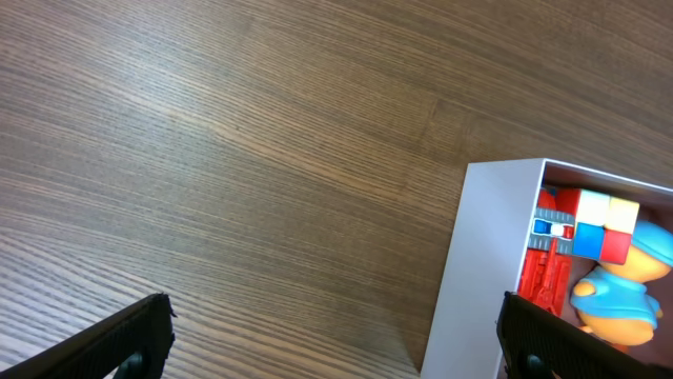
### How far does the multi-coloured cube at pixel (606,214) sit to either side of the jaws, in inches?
right 7.8

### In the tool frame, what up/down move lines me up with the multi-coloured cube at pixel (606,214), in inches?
down 2.1

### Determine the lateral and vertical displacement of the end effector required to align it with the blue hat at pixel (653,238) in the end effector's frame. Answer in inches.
right 9.7, down 3.0

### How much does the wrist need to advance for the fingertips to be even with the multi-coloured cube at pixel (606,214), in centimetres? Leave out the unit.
14.6

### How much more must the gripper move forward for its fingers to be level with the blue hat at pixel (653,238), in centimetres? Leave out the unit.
14.9

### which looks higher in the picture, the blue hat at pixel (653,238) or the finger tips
the blue hat at pixel (653,238)

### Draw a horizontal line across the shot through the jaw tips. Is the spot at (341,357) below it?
yes

